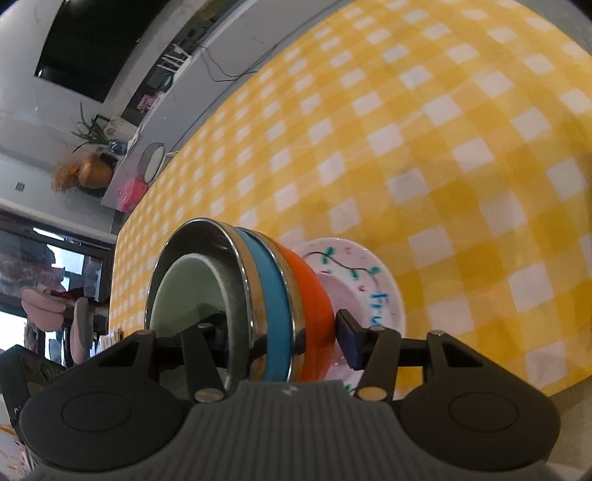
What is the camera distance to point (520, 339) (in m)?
0.131

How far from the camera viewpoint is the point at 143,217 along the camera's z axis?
0.676m

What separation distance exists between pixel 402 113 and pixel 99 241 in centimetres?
306.4

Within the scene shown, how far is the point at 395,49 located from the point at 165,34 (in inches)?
71.56

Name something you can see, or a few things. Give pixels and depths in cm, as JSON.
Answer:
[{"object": "clock", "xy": [152, 163], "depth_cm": 153.9}]

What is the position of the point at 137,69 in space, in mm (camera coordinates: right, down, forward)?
(-1098, -1285, 1452)

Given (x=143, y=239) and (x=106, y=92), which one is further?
(x=106, y=92)

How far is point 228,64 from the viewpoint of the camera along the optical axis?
1.391 m

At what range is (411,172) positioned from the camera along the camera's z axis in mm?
218

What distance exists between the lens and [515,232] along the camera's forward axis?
0.492 feet

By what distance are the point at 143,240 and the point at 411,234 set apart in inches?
24.50

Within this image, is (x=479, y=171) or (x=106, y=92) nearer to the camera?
(x=479, y=171)

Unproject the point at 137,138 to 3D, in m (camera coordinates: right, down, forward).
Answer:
(-1.162, -0.836, 1.755)

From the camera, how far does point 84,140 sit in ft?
5.926

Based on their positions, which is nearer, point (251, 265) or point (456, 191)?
point (251, 265)

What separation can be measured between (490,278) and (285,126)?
0.995ft

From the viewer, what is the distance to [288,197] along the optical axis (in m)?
0.311

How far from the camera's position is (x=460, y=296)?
170 mm
